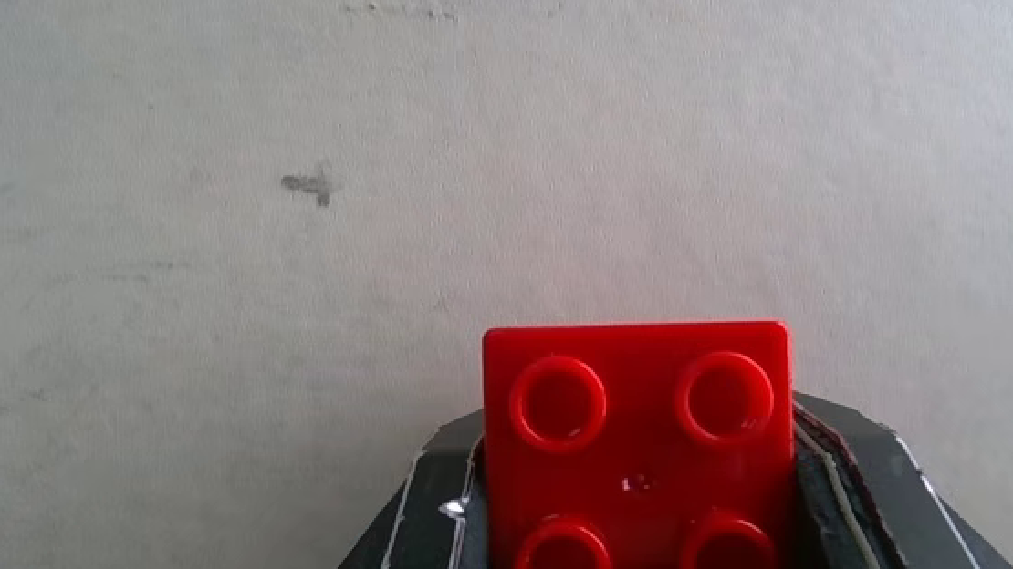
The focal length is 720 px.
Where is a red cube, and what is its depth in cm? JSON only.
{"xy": [639, 444], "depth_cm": 7.3}
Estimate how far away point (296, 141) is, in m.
0.123
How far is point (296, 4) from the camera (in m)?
0.128
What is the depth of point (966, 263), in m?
0.130
